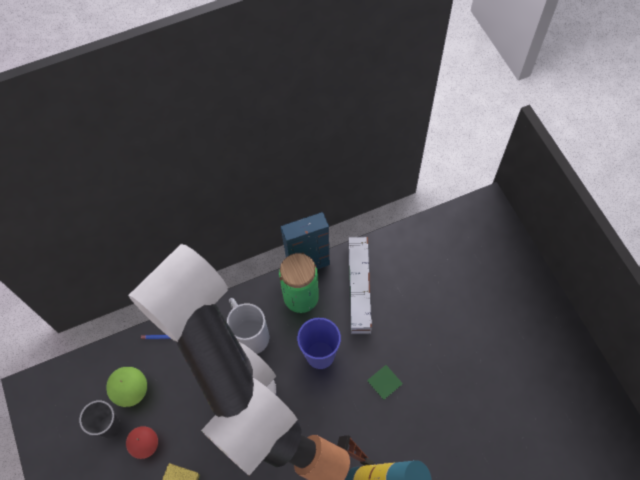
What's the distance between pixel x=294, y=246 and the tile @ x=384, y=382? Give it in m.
0.3 m
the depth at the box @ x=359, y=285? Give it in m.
1.5 m
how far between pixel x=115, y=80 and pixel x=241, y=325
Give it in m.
0.6 m
